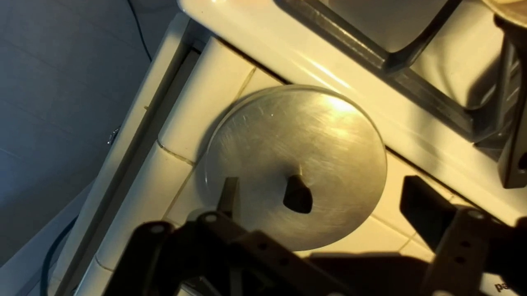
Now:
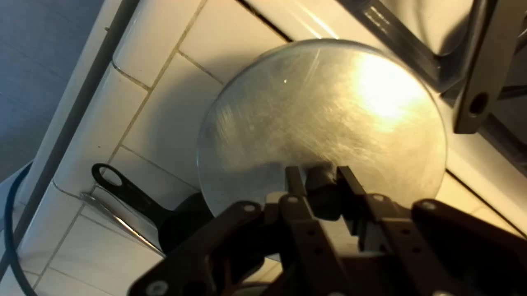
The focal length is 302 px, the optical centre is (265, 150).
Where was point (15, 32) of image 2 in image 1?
[29, 96]
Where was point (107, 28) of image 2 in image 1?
[146, 107]
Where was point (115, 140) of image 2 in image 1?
[159, 214]
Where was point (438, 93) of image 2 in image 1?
[472, 143]
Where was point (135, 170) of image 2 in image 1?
hidden
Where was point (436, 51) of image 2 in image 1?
[464, 103]
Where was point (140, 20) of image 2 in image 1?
[186, 104]
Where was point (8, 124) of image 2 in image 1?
[21, 185]
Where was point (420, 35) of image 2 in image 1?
[446, 90]
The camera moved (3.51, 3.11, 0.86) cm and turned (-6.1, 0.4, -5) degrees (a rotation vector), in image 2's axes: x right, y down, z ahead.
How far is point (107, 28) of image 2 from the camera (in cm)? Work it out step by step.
Same point in image 1: (146, 107)
Lens distortion: small
Without the rotation = (146, 107) rotated by (6.1, -0.4, 5) degrees = (147, 63)
Disparity in x = 147 − 107 = 40 px
Pixels from centre = 147 − 265 = -118 px
Depth = (focal length × move right − pixels from centre × move ahead) / disparity = (302 × 3.51 − (-118) × 0.86) / 40 = (1060.02 − (-101.48)) / 40 = 1161.5 / 40 = 29.0 cm
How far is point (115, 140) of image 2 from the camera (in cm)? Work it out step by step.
Same point in image 1: (159, 214)
Lens distortion: small
Without the rotation = (159, 214) rotated by (6.1, -0.4, 5) degrees = (155, 172)
Disparity in x = 155 − 115 = 40 px
Pixels from centre = 155 − 265 = -110 px
Depth = (focal length × move right − pixels from centre × move ahead) / disparity = (302 × 3.51 − (-110) × 0.86) / 40 = (1060.02 − (-94.6)) / 40 = 1154.62 / 40 = 28.9 cm
